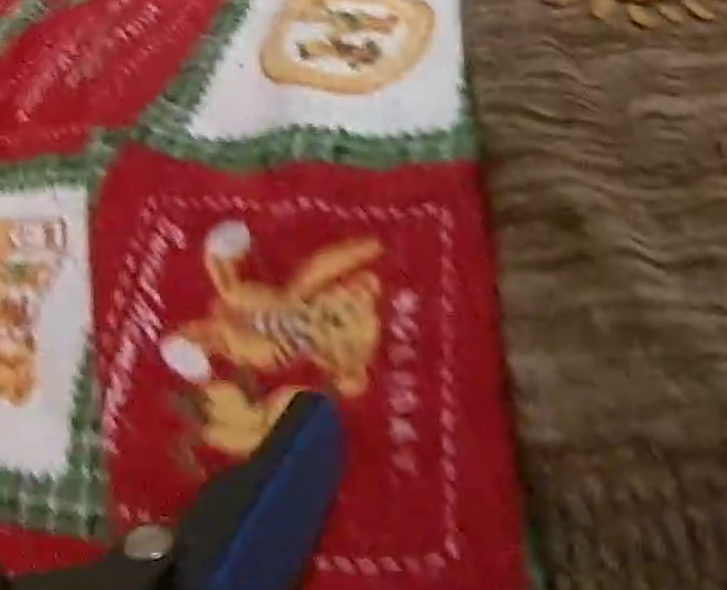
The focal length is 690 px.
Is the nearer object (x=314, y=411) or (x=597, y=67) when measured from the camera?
(x=314, y=411)

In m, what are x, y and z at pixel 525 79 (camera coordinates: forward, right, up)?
(0.151, 0.037, 0.050)

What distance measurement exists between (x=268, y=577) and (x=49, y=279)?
0.096m

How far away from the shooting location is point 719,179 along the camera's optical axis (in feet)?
0.406

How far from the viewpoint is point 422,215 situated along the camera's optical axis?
0.139 meters

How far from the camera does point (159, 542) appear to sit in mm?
82

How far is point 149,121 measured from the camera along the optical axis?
0.563ft

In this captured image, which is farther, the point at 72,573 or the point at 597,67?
the point at 597,67

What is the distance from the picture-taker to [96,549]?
0.389 ft

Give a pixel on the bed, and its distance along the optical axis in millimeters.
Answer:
(11, 245), 158 millimeters

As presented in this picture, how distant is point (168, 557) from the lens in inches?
3.13

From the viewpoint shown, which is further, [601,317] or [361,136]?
[361,136]

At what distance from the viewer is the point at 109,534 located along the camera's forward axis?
12.0 cm

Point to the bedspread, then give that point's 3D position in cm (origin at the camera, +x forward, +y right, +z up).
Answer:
(11,132), at (18.5, -11.0, 4.4)

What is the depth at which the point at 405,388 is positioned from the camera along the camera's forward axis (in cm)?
12.1

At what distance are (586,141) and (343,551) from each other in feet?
0.311

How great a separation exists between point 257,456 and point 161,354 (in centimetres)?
4.2

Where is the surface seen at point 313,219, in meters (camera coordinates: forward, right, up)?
(0.143, -0.011, 0.016)

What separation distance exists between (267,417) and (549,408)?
50mm
